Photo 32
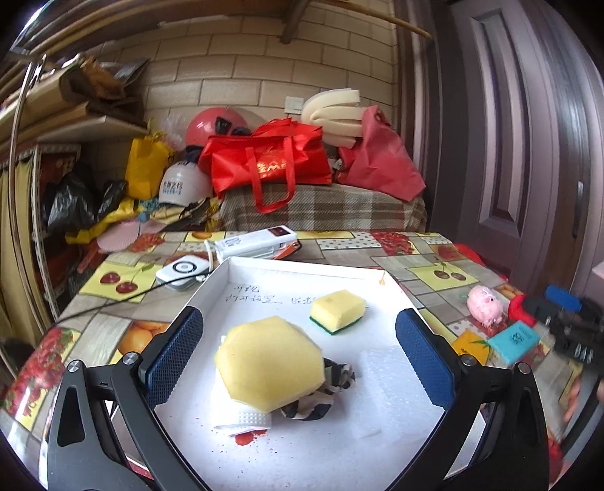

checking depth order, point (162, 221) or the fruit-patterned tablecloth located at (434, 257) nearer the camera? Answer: fruit-patterned tablecloth located at (434, 257)
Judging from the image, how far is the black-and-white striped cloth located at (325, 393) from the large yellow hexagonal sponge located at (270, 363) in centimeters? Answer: 4.9
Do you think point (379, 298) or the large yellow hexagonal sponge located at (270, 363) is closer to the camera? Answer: large yellow hexagonal sponge located at (270, 363)
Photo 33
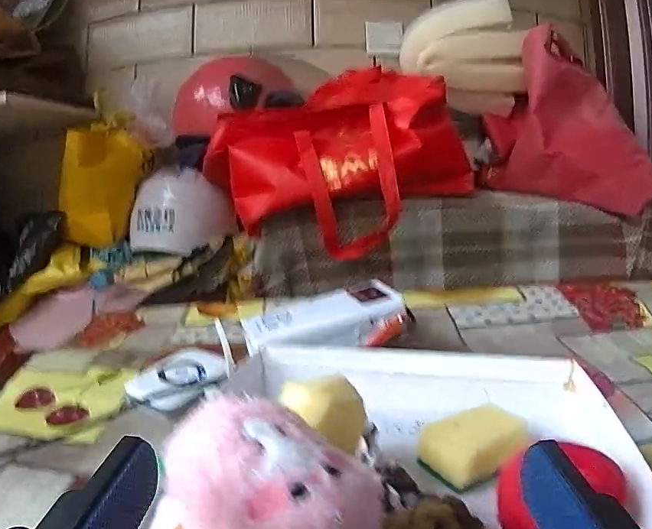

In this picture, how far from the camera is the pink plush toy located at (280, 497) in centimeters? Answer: 11.4
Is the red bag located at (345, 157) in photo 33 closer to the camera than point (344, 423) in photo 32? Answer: No.
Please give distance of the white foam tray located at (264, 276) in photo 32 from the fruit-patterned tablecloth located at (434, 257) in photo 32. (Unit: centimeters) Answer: 43.9
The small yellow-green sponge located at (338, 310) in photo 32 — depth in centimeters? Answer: 25.2
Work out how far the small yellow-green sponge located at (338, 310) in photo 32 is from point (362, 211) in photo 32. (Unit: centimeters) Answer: 55.7
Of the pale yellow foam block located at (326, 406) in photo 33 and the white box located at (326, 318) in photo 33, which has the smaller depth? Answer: pale yellow foam block
